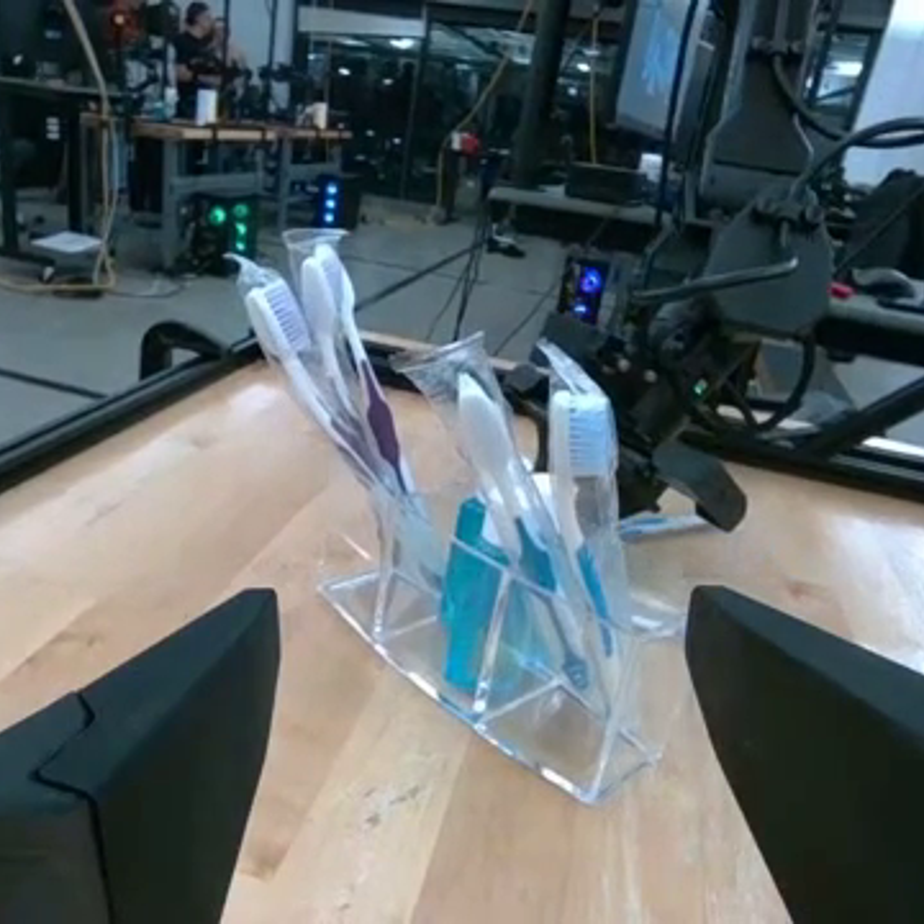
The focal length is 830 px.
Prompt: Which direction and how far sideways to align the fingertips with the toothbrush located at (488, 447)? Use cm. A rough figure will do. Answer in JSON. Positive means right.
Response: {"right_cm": 2}

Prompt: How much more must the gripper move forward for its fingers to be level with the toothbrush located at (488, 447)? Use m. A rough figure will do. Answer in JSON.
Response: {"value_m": 0.21}

